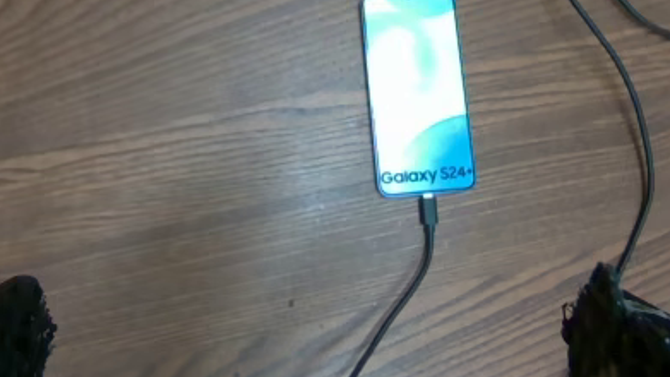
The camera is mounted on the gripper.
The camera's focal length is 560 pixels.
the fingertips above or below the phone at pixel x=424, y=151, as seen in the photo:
below
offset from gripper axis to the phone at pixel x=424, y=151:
right by 7.8 centimetres, then down by 13.9 centimetres
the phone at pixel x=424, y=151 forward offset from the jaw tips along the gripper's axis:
29.4 centimetres
